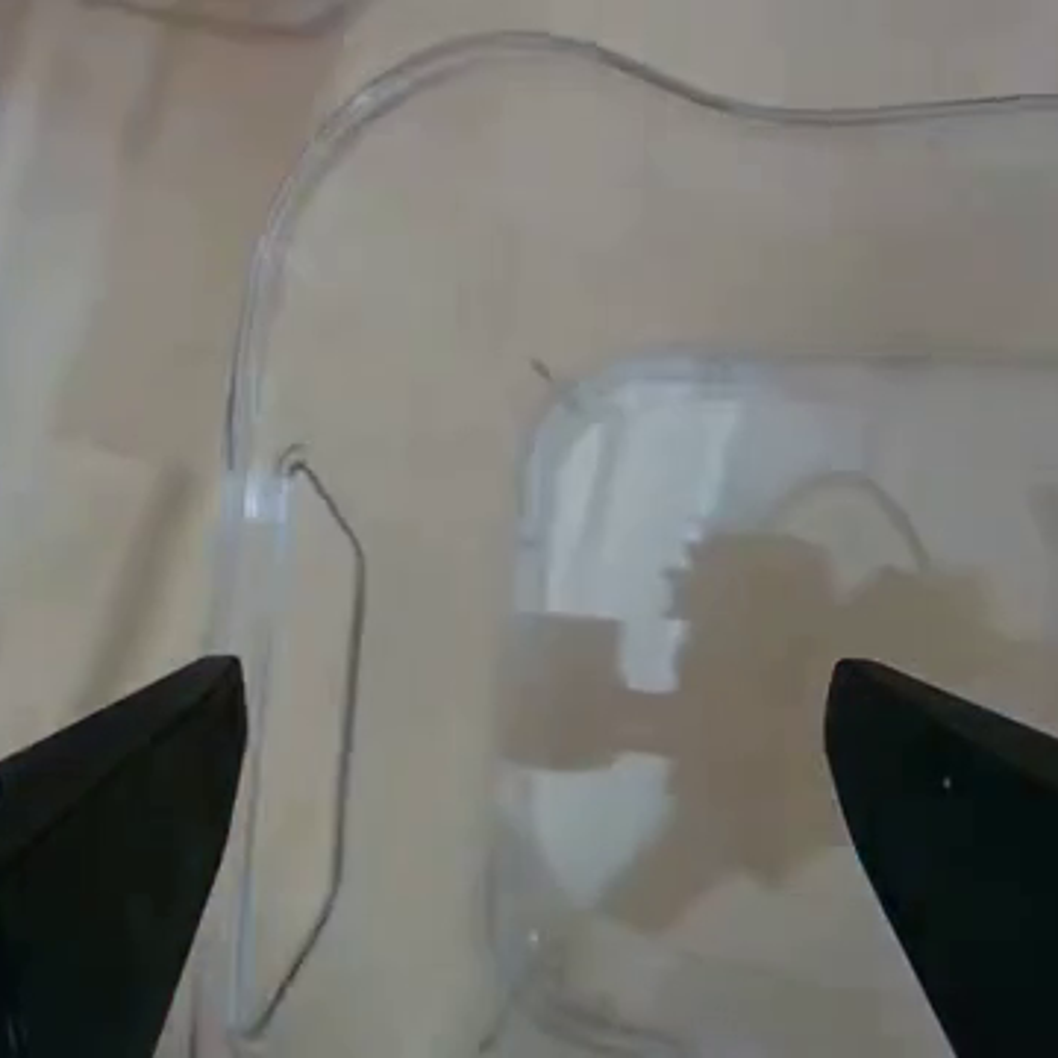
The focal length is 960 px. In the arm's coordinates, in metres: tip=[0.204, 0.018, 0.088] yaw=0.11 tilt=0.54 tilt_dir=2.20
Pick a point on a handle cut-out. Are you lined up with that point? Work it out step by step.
Handle cut-out: pixel (312, 692)
Spot straight below the gripper: (601, 680)
Offset right in the image ≈ -0.068 m
Offset up in the image ≈ -0.003 m
Image right, in the arm's axes = (cos(yaw), sin(yaw)) = (cos(0.11), sin(0.11)) = (0.994, 0.110)
Image up, in the arm's axes = (-sin(yaw), cos(yaw)) = (-0.110, 0.994)
Move = offset right * image right + offset up * image up = -0.068 * (0.994, 0.110) + (-0.003) * (-0.110, 0.994) = (-0.067, -0.010) m
New position = tip + move = (0.204, 0.018) + (-0.067, -0.010) = (0.137, 0.008) m
Distance to move = sqrt((-0.067)^2 + (-0.010)^2) = 0.068 m
Lined up (within 0.02 m)? 0.068 >= 0.02, so no
